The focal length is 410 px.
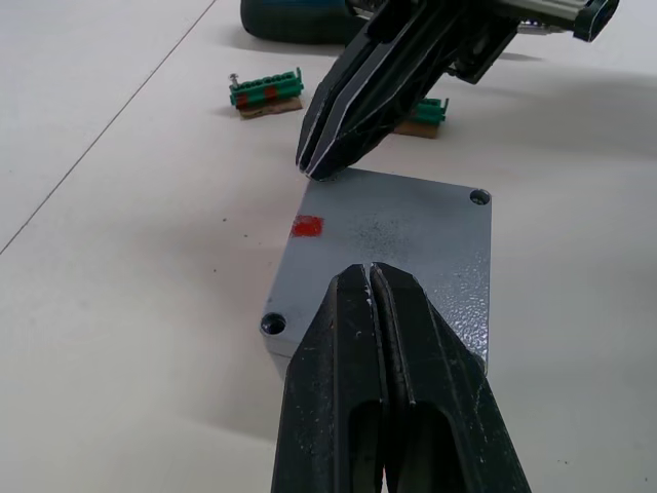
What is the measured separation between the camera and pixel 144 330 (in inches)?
6.52

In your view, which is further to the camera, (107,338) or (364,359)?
(107,338)

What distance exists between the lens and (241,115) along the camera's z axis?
244 millimetres

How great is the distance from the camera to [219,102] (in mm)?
257

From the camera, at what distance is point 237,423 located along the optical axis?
0.139 meters

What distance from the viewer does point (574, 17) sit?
0.122 metres

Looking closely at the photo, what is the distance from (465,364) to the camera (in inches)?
2.43

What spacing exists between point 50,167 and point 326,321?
23.1 cm

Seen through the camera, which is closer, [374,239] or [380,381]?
[380,381]

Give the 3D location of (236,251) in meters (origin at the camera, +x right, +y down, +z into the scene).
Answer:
(-0.041, 0.003, 0.182)

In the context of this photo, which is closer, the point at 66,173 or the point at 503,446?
the point at 503,446

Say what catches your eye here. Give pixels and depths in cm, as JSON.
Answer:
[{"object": "green strip", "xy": [266, 90], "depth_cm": 23.7}, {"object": "lid", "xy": [384, 251], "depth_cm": 12.7}]

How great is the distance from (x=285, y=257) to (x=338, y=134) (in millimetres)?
46

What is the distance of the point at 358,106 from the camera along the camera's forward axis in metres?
0.134

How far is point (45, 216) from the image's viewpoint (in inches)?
8.17

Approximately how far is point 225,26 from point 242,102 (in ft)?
0.373

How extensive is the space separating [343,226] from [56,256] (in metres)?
0.149

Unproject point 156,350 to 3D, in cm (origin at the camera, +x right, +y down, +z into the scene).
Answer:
(-6.8, 4.2, 15.9)
